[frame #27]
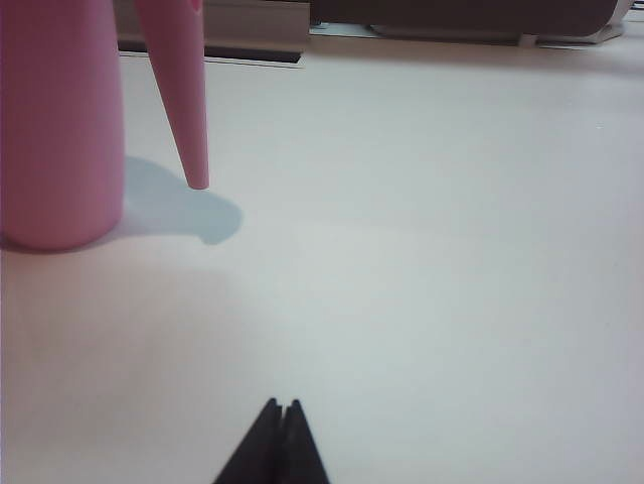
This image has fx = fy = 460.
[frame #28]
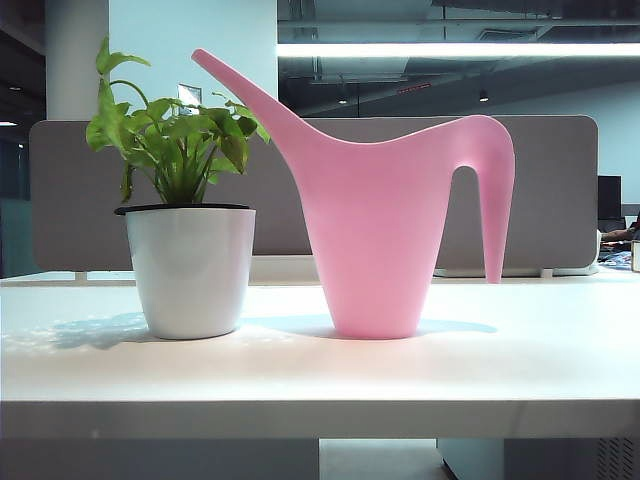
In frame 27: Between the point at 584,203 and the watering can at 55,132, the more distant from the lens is the point at 584,203.
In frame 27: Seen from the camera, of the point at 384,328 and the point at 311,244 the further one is the point at 311,244.
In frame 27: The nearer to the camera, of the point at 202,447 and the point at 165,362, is the point at 202,447.
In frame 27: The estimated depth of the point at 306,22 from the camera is 0.699 m.
